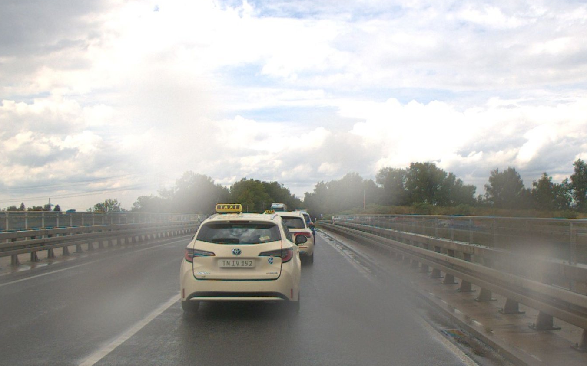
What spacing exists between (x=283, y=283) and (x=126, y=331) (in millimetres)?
2149

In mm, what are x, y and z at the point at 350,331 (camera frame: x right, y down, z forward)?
(731, 1812, 8905)

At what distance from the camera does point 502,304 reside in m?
10.5

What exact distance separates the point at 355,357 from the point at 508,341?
183 cm

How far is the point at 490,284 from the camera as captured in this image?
32.5 ft

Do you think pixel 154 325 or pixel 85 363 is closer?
pixel 85 363

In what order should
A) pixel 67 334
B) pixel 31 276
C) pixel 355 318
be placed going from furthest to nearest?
1. pixel 31 276
2. pixel 355 318
3. pixel 67 334

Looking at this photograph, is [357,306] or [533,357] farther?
[357,306]

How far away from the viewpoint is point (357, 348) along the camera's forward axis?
7.67 metres

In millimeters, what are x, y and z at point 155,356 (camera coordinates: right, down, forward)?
(-1415, 1705, 7192)

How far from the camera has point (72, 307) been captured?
1102cm

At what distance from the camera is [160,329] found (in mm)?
8876

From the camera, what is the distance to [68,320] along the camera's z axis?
31.5 feet

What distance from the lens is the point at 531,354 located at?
699 cm

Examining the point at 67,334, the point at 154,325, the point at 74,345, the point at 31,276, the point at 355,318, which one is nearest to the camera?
the point at 74,345

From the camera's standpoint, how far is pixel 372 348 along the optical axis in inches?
303

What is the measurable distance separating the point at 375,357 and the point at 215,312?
130 inches

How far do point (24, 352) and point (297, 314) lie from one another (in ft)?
12.1

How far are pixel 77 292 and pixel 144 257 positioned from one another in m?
9.22

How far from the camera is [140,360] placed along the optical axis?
7095 mm

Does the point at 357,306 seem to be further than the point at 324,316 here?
Yes

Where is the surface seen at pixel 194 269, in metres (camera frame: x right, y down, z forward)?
(-1.35, 1.13, 9.56)

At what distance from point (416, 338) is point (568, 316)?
1.93 m
